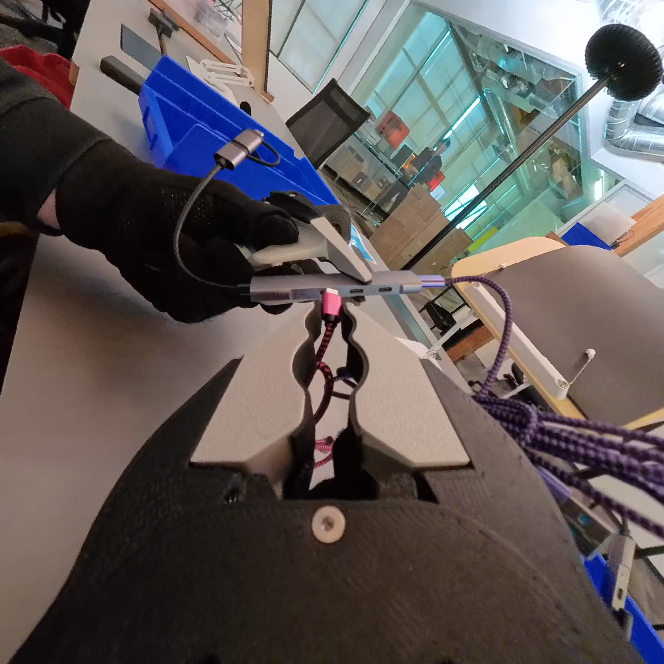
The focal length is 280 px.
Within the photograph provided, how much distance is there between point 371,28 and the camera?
4.113 metres

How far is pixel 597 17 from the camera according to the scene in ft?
7.662

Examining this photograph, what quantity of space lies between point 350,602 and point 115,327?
0.816 ft

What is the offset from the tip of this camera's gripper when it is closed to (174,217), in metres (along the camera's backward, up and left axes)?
(-0.037, 0.063, 0.108)

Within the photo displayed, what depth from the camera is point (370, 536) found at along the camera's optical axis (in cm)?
4.8

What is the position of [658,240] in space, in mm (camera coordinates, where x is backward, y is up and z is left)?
(-2869, 942, -3360)

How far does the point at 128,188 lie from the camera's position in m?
0.188

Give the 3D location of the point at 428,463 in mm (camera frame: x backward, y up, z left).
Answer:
(-64, -30, -22)

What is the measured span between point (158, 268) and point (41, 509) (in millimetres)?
146

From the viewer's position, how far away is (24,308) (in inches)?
7.28

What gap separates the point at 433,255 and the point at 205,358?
4142mm

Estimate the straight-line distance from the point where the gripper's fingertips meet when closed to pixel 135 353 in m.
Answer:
0.166

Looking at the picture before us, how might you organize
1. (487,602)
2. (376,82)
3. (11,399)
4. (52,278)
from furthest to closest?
1. (376,82)
2. (52,278)
3. (11,399)
4. (487,602)

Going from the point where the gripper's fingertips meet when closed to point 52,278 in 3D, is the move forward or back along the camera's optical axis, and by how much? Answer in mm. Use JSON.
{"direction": "forward", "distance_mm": 57}

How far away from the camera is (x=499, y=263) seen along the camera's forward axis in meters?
0.517

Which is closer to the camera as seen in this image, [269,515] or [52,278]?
[269,515]

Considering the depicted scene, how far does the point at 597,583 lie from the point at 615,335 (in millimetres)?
333

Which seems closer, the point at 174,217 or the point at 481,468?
the point at 481,468

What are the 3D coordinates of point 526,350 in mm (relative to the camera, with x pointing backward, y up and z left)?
(-399, -26, -279)

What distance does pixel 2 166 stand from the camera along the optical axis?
170mm

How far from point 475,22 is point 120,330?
489.4cm

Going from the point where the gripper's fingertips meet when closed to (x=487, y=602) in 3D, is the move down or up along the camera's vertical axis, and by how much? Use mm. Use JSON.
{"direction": "down", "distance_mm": 55}

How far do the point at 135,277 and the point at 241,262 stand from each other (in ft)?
0.266

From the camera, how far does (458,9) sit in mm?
3308

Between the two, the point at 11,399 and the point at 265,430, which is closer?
the point at 265,430

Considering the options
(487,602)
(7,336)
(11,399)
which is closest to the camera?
(487,602)

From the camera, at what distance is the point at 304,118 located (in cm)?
164.4
